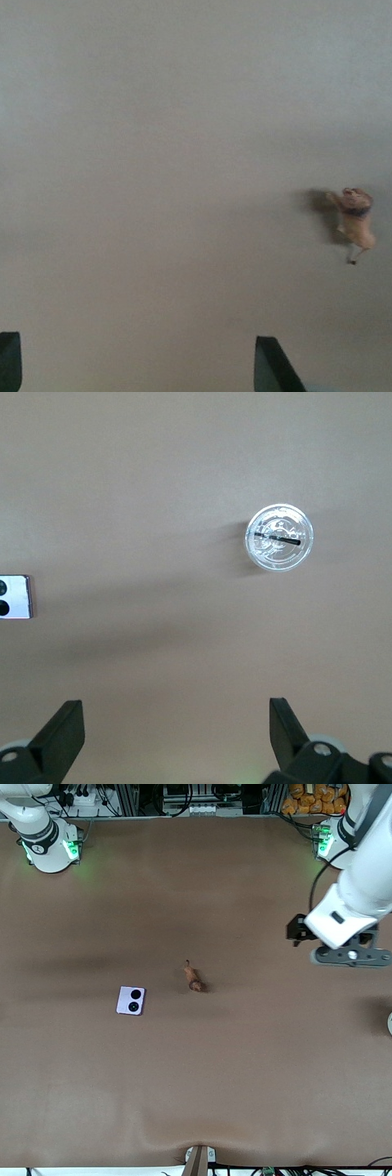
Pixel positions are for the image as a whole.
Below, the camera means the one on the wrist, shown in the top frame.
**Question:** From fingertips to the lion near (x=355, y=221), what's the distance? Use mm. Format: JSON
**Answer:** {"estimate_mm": 413}

